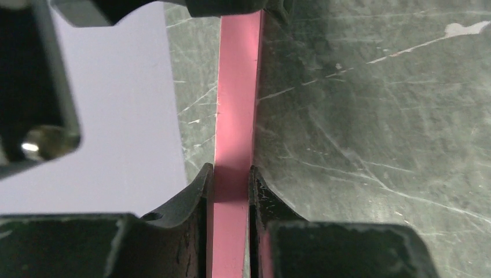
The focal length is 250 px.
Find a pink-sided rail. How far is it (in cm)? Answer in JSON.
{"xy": [241, 26], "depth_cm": 12.0}
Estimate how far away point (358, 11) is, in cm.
32.2
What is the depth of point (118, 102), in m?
0.57
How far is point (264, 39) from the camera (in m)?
0.44
